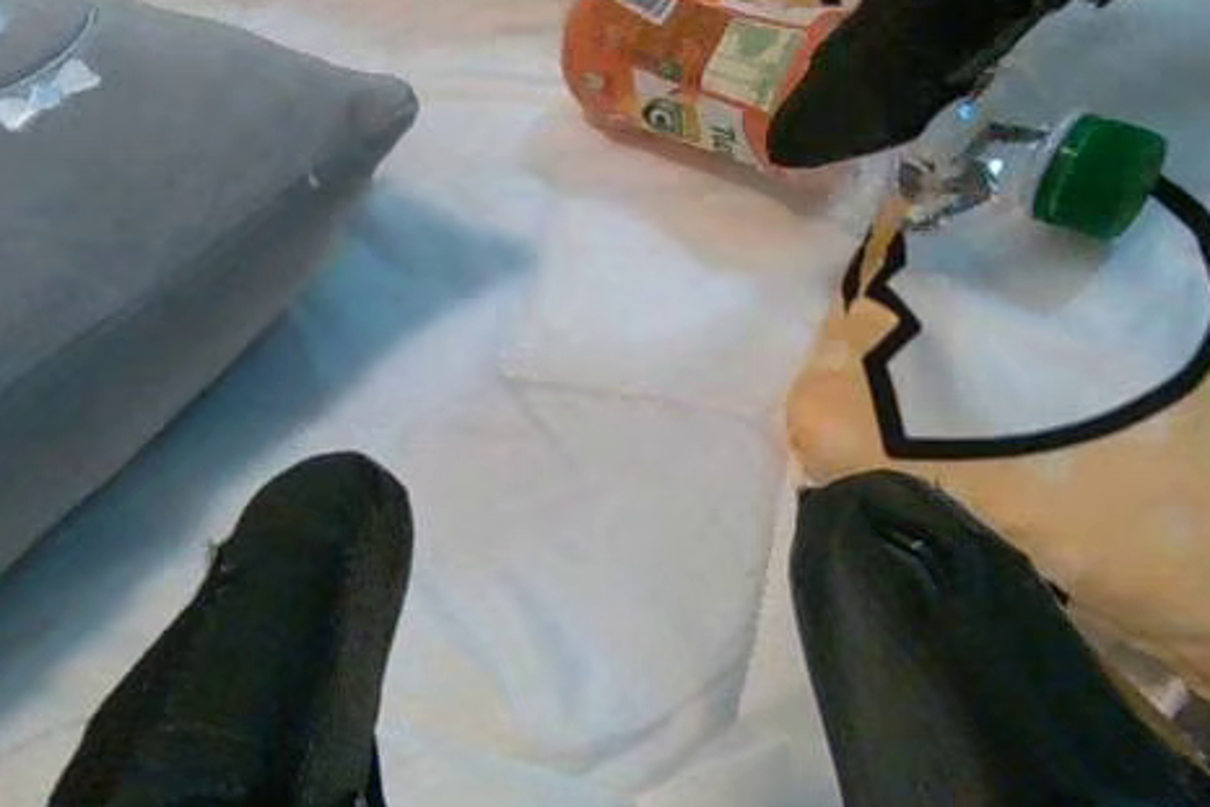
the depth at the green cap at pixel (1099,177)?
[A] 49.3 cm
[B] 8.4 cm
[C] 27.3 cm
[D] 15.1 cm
C
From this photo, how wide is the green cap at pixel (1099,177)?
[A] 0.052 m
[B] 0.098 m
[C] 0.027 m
C
